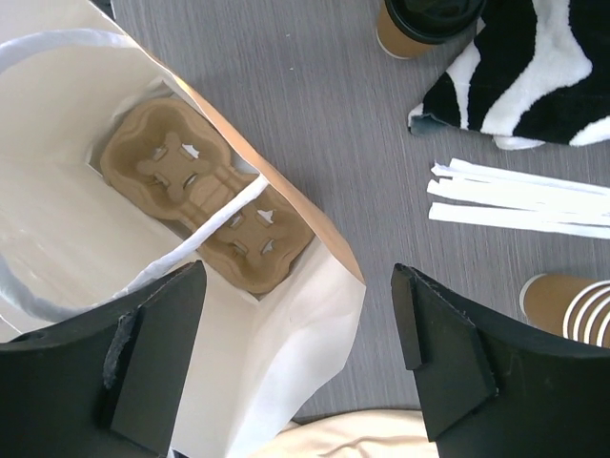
Operator check: the cup at pixel <412, 26> left or right of TCP?
=> Right
Estimate how far from the lens the cup at pixel <412, 26> is. (Unit: millimeters)
=> 317 millimeters
